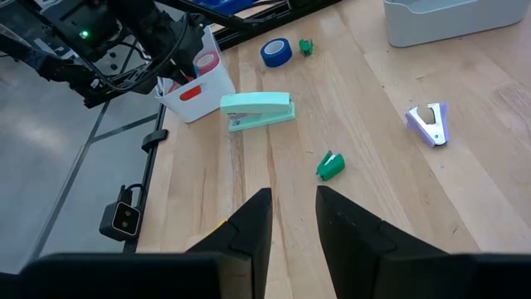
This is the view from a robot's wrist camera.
Prompt: If the purple staple remover stays put and the mint-green stapler is nudged so they touch, which way is the mint-green stapler nudged, left or right, as the camera sees it?
Response: right

Prompt: If the wrist camera were remounted upside down, on which side of the purple staple remover would the gripper show up in its photos, left or right?
Response: right

